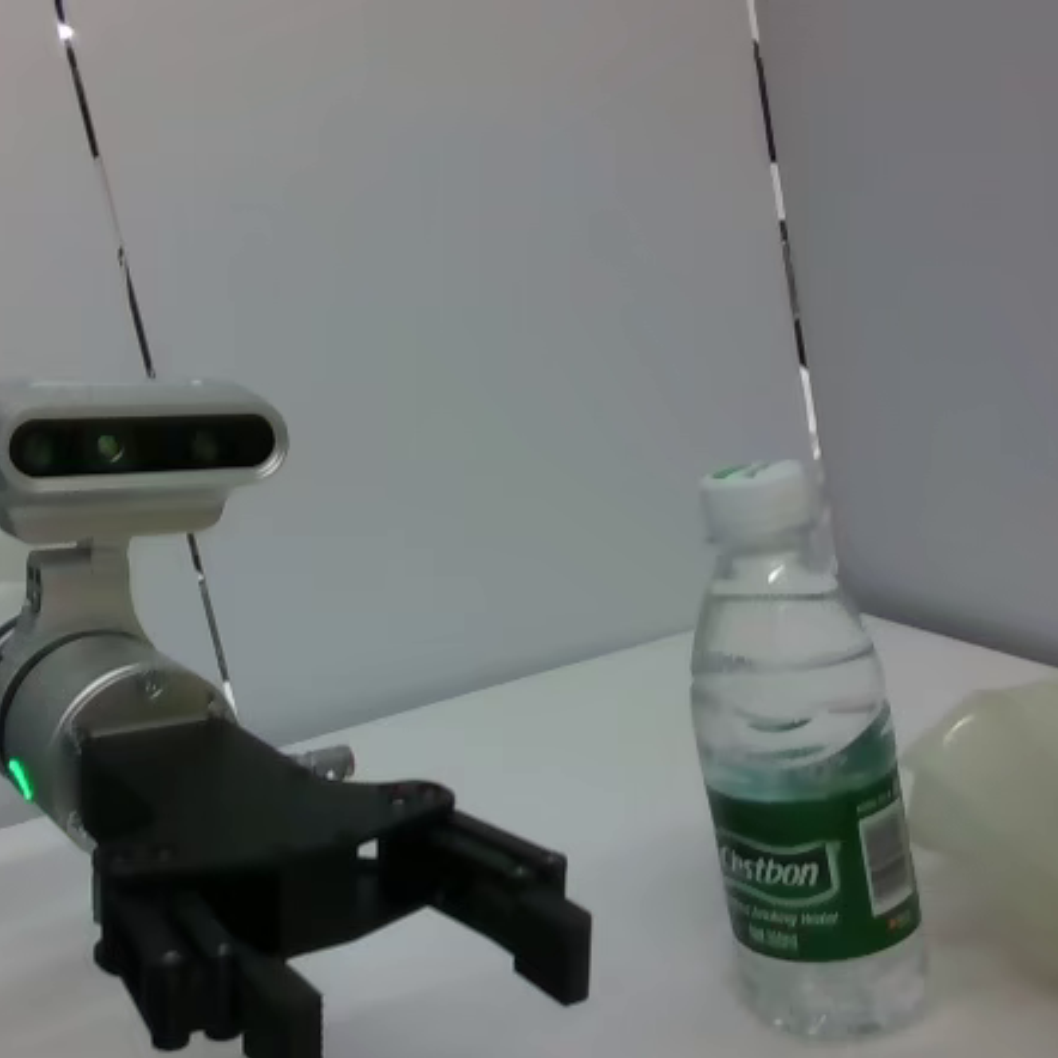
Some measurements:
For a two-finger grasp, how wide is the bottle seen at x=788, y=704? Answer in cm. Number only. Answer: 5.7
wondering how long the bottle seen at x=788, y=704 is
Answer in cm. Number only. Answer: 18.1
Tell me how far into the scene the bottle seen at x=788, y=704 sits, measured from the camera. Answer in cm. Number only. Answer: 42.9
